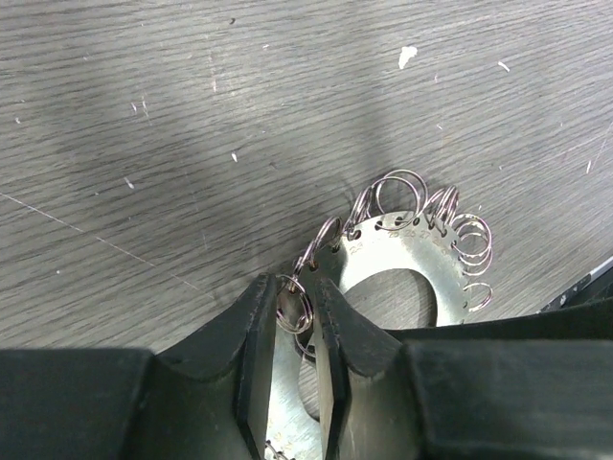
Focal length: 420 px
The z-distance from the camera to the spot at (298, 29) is 13.8 cm.
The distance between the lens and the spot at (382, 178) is 17.8 cm.
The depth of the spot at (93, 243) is 12.3 cm.
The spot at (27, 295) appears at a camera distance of 11.7 cm.
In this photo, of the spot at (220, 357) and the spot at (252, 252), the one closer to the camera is the spot at (220, 357).
